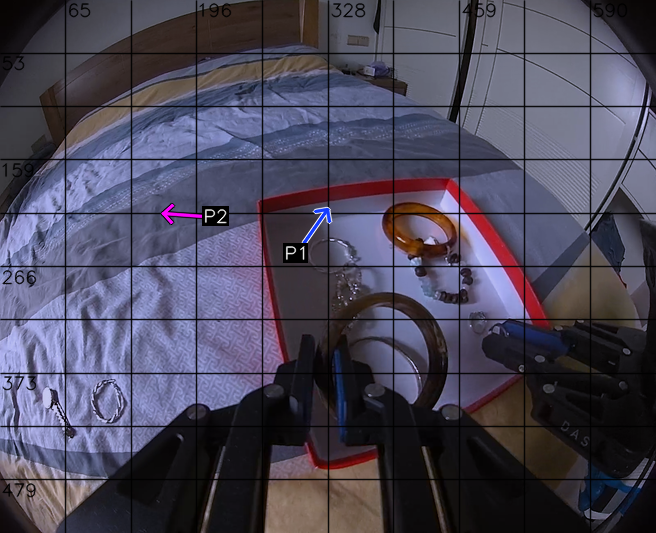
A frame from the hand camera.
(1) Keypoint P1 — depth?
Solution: approximately 23.4 cm
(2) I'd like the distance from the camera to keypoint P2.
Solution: approximately 26.3 cm
